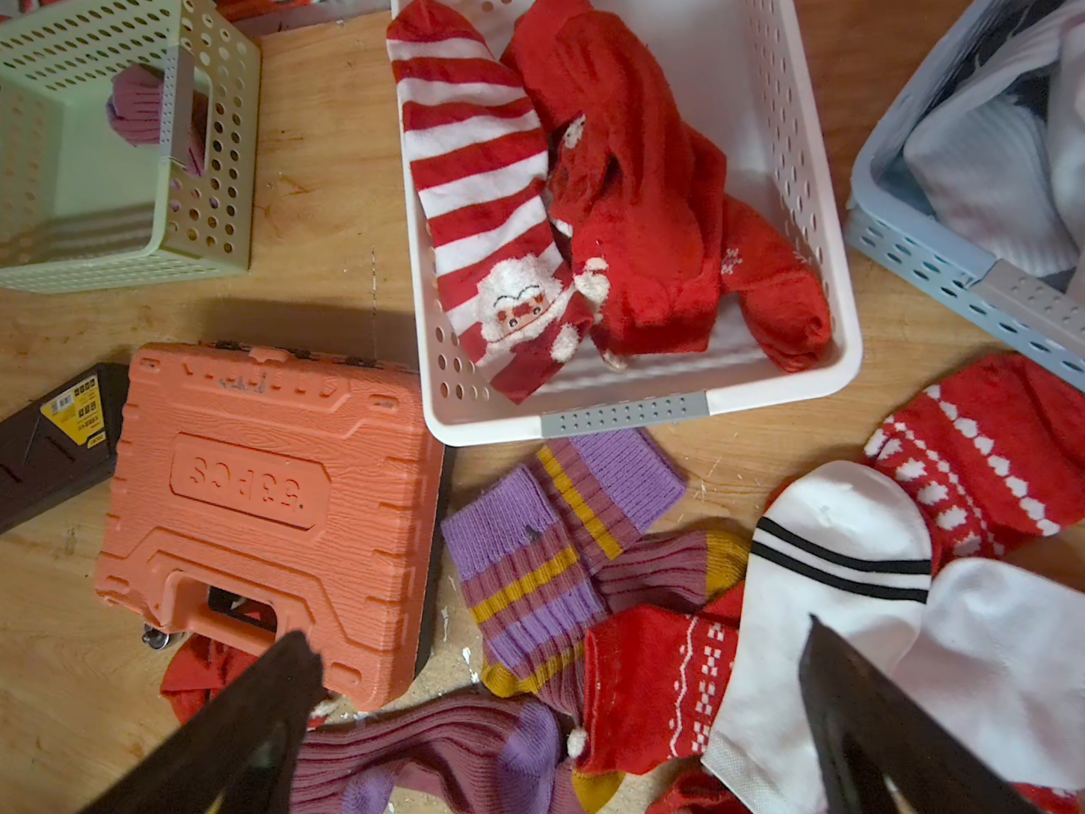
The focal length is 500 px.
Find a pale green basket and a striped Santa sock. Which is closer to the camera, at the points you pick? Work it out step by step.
Pale green basket: at (99, 211), depth ≈ 50.0 cm
Striped Santa sock: at (472, 140), depth ≈ 28.2 cm
Comparison: 28.2 < 50.0
Answer: striped Santa sock
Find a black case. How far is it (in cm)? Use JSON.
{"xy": [29, 464], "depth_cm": 46.5}
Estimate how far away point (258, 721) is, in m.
0.08
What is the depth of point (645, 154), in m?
0.22
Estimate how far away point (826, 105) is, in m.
0.30
